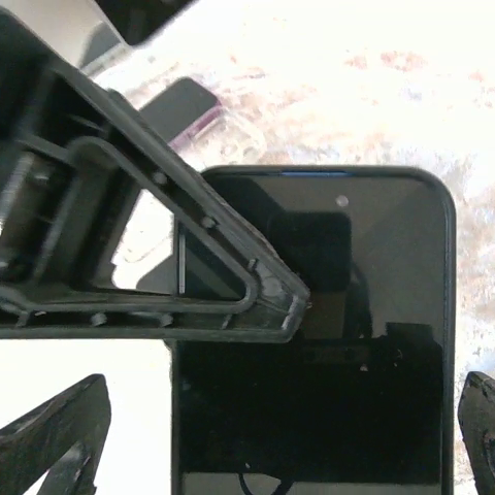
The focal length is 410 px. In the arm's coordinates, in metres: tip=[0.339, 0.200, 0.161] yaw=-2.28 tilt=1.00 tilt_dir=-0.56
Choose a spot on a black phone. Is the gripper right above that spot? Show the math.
Black phone: at (315, 341)
Going straight down, the gripper lands at: (303, 409)
Offset right in the image ≈ 0.006 m
Offset up in the image ≈ 0.017 m
Image right, in the arm's axes = (cos(yaw), sin(yaw)) = (cos(-2.28), sin(-2.28)) = (-0.651, -0.759)
Image up, in the arm's axes = (-sin(yaw), cos(yaw)) = (0.759, -0.651)
Move = offset right × image right + offset up × image up = 0.006 × (-0.651, -0.759) + 0.017 × (0.759, -0.651) = (0.009, -0.016) m
New position = tip + move = (0.339, 0.200) + (0.009, -0.016) = (0.348, 0.184) m
Distance to move = √(0.009² + (-0.016)²) = 0.018 m
Lined up (within 0.02 m)? 0.018 < 0.02, so yes
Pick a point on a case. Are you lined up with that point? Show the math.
Case: at (186, 108)
Going straight down, the gripper lands at: (303, 409)
Offset right in the image ≈ -0.124 m
Offset up in the image ≈ 0.285 m
Image right, in the arm's axes = (cos(yaw), sin(yaw)) = (cos(-2.28), sin(-2.28)) = (-0.651, -0.759)
Image up, in the arm's axes = (-sin(yaw), cos(yaw)) = (0.759, -0.651)
Move = offset right × image right + offset up × image up = -0.124 × (-0.651, -0.759) + 0.285 × (0.759, -0.651) = (0.297, -0.091) m
New position = tip + move = (0.339, 0.200) + (0.297, -0.091) = (0.636, 0.109) m
Distance to move = √(0.297² + (-0.091)²) = 0.311 m
Lined up (within 0.02 m)? 0.311 ≥ 0.02, so no
